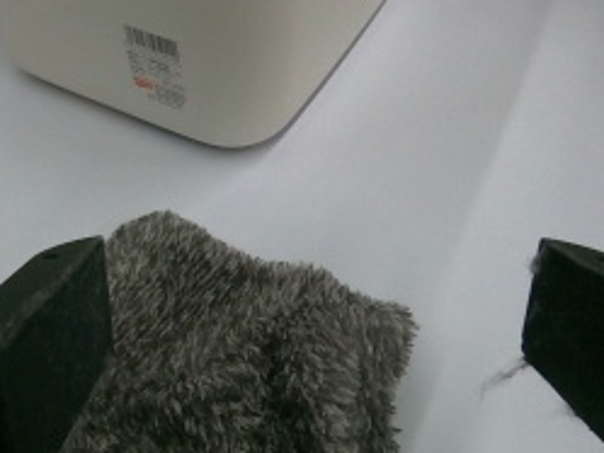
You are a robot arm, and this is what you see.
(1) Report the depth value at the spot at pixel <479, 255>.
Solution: About 22.7 cm from the camera.
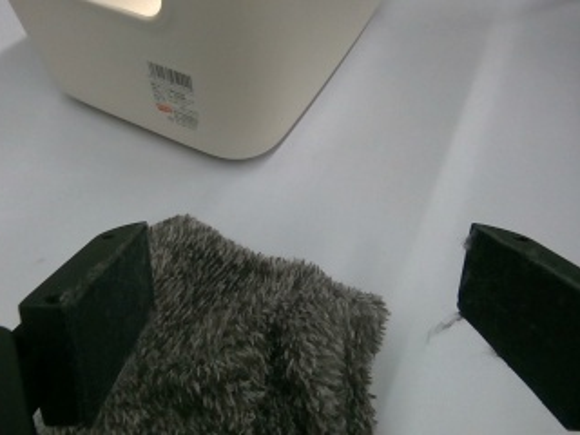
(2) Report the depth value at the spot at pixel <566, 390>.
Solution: About 7.4 cm from the camera.
